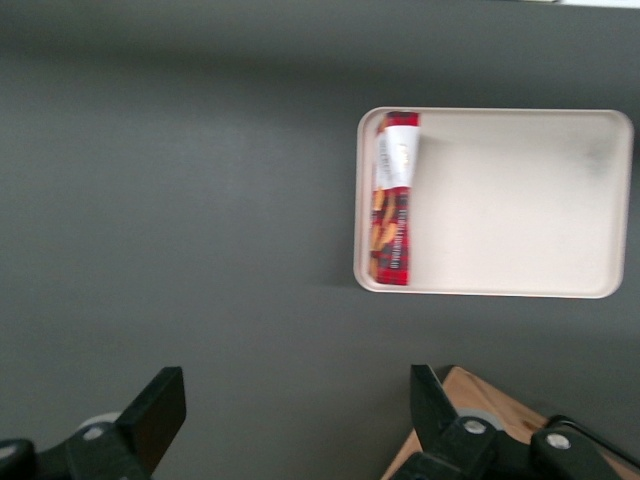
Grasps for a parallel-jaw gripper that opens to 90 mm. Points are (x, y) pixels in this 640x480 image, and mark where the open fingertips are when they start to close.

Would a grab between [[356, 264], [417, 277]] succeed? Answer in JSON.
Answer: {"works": false, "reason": "off_balance"}

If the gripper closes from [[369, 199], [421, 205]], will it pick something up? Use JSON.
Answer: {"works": true}

